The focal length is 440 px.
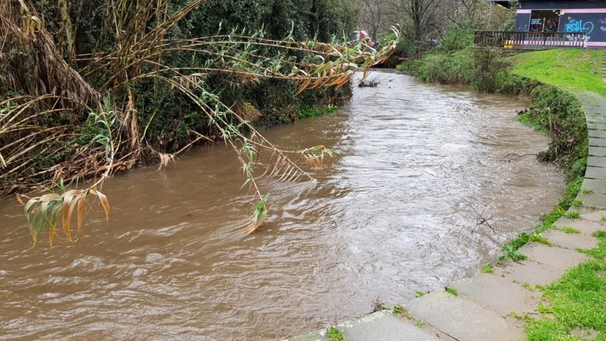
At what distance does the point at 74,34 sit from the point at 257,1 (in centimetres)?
388

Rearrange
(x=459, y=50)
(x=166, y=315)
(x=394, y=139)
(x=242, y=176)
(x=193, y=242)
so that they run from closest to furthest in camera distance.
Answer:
(x=166, y=315), (x=193, y=242), (x=242, y=176), (x=394, y=139), (x=459, y=50)

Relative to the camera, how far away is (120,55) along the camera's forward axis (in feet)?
20.3

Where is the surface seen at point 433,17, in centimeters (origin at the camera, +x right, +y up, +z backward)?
(903, 1054, -3065)

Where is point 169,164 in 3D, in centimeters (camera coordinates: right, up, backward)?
(-213, 10, -711)

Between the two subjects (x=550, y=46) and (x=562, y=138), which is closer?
(x=562, y=138)

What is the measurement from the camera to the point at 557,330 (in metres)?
2.39

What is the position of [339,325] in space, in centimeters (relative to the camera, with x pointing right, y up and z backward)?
(20, -87, -248)

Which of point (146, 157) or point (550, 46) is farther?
point (550, 46)

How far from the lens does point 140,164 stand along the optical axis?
6.97m

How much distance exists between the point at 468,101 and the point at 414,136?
6890mm

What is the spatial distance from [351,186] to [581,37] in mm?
23628

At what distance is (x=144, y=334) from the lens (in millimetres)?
3049

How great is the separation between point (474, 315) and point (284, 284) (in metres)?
1.62

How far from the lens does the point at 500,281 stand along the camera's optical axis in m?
3.00

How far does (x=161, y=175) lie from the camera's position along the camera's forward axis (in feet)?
21.7

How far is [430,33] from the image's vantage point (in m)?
31.0

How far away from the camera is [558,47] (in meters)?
23.7

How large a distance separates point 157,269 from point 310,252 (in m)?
1.41

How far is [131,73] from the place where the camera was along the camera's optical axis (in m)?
6.68

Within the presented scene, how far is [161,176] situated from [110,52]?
6.53ft

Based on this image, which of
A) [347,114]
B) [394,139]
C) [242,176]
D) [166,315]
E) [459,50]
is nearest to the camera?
[166,315]

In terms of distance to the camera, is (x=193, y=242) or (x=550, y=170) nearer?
(x=193, y=242)
